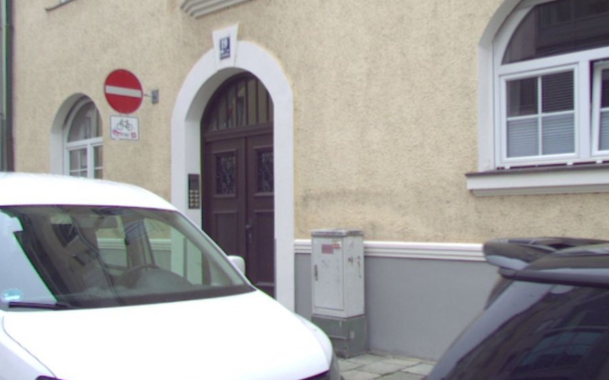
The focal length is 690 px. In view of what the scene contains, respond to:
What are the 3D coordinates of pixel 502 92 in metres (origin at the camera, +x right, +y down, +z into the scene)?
(1.76, -0.84, 6.05)

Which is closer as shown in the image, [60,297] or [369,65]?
[60,297]

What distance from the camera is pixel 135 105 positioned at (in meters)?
9.24

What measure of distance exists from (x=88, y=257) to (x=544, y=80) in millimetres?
4043

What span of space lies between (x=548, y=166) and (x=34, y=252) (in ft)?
13.1

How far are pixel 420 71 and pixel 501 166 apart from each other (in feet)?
3.85

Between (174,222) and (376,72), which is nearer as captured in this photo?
(174,222)

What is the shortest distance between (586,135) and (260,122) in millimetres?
3936

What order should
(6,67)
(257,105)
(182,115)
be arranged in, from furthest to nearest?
(6,67), (182,115), (257,105)

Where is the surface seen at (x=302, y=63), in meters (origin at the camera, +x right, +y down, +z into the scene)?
(-0.01, -1.33, 7.49)

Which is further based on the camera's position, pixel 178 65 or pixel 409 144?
pixel 178 65

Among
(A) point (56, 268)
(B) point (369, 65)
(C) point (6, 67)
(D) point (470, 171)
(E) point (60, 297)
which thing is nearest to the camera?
(A) point (56, 268)

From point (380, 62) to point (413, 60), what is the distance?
388 millimetres

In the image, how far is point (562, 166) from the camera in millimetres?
5326

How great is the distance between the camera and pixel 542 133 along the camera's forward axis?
5.89 m

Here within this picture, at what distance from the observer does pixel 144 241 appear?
16.6 feet

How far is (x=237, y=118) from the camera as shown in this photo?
32.1 feet

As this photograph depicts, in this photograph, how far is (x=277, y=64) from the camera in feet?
25.4

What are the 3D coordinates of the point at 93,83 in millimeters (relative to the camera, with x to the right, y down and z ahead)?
(-3185, -1567, 10674)

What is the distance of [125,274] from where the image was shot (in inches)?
205

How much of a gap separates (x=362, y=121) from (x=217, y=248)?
2948 millimetres

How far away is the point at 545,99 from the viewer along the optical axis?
5.80 meters

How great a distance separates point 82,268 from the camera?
17.7 feet
